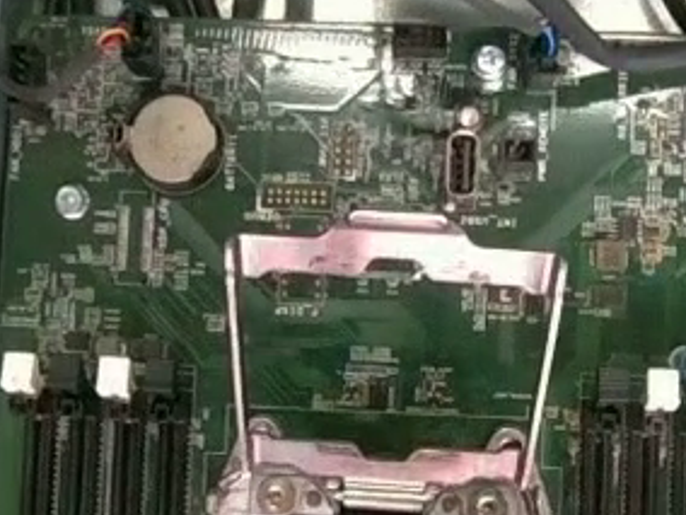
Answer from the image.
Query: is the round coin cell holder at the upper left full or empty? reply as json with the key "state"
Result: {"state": "full"}
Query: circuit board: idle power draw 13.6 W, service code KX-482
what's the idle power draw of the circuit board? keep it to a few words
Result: 13.6 W
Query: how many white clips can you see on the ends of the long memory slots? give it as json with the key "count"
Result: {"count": 3}
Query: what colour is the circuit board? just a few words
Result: green
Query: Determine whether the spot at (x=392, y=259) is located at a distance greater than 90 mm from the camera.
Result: yes
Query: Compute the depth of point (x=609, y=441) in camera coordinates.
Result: about 206 mm
